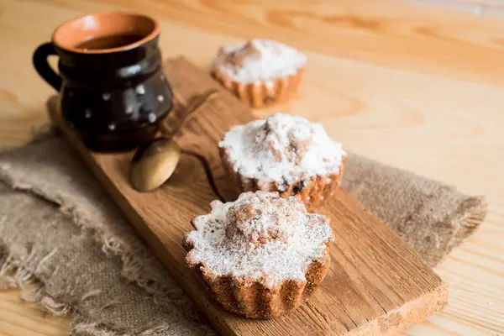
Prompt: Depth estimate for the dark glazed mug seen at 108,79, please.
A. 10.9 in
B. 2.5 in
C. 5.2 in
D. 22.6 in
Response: D

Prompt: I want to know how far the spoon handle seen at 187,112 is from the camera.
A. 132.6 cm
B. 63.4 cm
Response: B

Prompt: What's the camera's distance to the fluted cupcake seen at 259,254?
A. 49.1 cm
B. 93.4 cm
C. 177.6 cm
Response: A

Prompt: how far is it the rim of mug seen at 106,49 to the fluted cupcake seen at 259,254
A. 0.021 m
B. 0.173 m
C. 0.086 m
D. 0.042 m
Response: B

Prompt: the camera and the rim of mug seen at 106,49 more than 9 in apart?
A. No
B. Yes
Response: B

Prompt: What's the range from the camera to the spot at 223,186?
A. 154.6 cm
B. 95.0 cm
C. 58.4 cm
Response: C

